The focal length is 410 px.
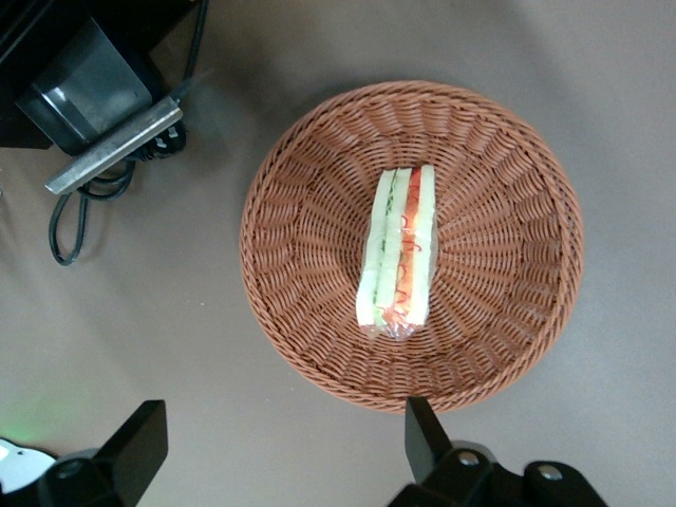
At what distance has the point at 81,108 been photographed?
0.374 m

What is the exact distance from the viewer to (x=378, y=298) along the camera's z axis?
0.977 ft

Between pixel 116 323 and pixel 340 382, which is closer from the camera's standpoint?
pixel 340 382

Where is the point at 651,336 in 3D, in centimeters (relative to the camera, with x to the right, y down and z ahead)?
(28.7, 7.2, 37.7)

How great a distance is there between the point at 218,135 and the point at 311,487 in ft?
1.371

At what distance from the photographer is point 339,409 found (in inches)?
18.10

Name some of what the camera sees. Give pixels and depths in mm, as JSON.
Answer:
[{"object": "sandwich", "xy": [398, 252], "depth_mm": 312}, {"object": "basket", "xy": [507, 190], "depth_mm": 364}]

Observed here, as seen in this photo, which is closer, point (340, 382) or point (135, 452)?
point (135, 452)

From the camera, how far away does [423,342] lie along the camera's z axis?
408 mm

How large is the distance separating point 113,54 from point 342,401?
0.401 m

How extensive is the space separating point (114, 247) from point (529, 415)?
0.491 metres

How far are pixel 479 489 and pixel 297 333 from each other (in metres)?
0.325

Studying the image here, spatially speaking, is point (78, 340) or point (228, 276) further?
point (78, 340)

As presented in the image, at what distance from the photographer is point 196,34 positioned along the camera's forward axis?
0.397 meters

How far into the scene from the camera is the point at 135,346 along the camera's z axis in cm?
49.7

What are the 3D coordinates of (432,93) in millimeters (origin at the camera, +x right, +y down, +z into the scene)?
(72, -129, 319)

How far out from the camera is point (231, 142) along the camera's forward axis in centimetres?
41.7

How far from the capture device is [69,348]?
1.700ft
